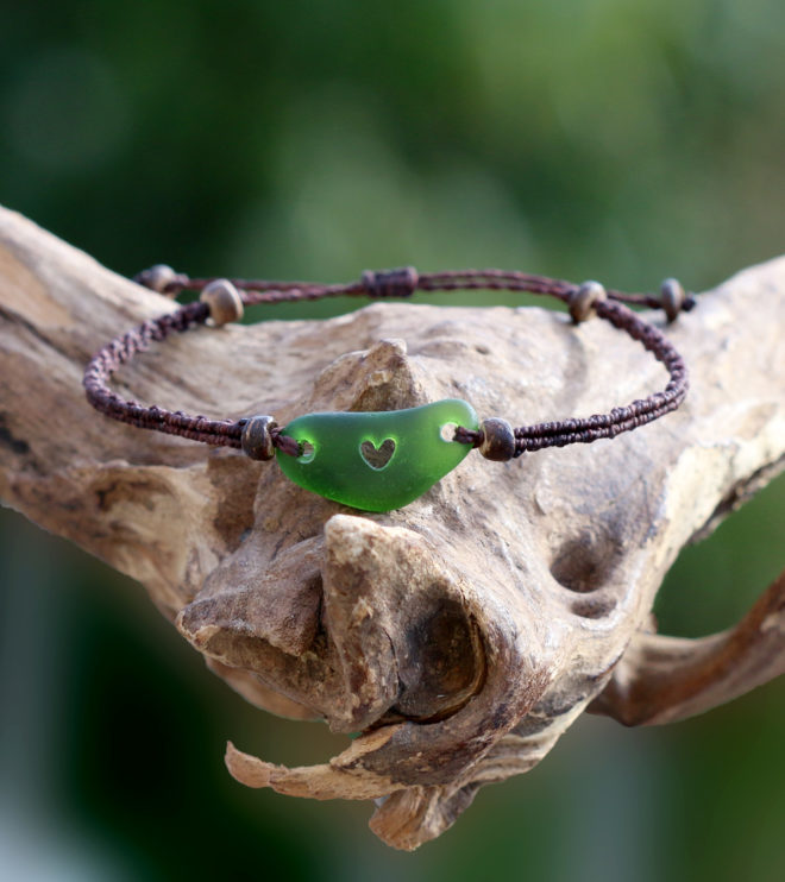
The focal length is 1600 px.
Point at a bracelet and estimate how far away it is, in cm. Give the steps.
Location: (383, 436)
Opposite edges: (88, 394), (688, 384)
Span in the image = sqrt((688 - 88)^2 + (394 - 384)^2) = 600 px
Real span: about 6.4 cm
Distance from the camera = focal length * real span / span in the image = 1600 * 6.4 / 600 = 17.1 cm
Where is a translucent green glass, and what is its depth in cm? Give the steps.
Location: (376, 453)
Opposite edges: (281, 467), (476, 427)
Span in the image = sqrt((476 - 281)^2 + (467 - 427)^2) = 199 px
Real span: about 2.1 cm
Distance from the camera = focal length * real span / span in the image = 1600 * 2.1 / 199 = 16.9 cm
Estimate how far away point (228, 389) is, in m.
0.202
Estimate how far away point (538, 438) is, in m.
0.175
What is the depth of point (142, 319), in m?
0.211
